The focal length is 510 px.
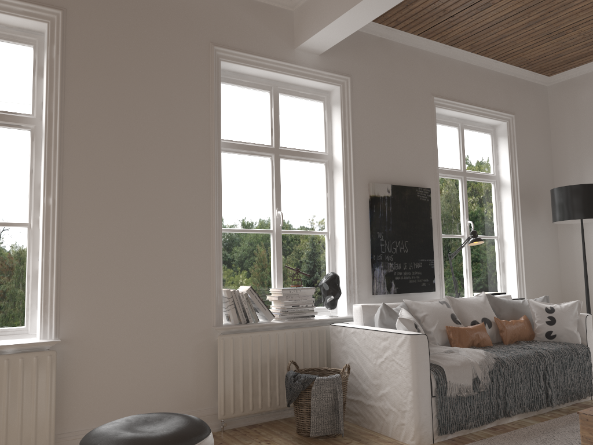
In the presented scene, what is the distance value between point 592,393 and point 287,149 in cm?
297

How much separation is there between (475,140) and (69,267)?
161 inches

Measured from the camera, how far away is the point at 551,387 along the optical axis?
3.55 m

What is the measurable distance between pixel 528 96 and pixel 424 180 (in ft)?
6.36

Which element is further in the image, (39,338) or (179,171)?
(179,171)

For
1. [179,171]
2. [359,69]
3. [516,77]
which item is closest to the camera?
[179,171]

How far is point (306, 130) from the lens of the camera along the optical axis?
13.8 ft

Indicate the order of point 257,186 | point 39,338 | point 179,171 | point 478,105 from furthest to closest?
point 478,105 > point 257,186 > point 179,171 > point 39,338

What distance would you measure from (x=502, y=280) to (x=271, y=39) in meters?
3.36

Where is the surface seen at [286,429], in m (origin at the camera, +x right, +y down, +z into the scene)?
(-0.07, 1.34, 3.32)

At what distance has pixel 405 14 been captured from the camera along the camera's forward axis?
421cm

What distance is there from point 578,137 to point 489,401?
347 centimetres

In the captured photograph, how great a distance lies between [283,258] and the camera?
3966mm

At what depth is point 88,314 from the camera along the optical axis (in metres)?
2.99

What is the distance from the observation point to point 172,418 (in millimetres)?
2106

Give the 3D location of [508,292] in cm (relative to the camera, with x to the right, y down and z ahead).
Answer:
(218, 72, 527)

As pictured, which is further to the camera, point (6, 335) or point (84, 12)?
point (84, 12)

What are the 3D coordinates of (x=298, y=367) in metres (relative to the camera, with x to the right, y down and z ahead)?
(0.01, 0.97, 3.45)

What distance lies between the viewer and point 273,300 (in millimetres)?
3760

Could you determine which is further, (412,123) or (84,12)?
(412,123)

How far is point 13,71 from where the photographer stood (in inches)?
122

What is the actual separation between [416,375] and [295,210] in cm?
163

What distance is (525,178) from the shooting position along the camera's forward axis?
5.37 meters
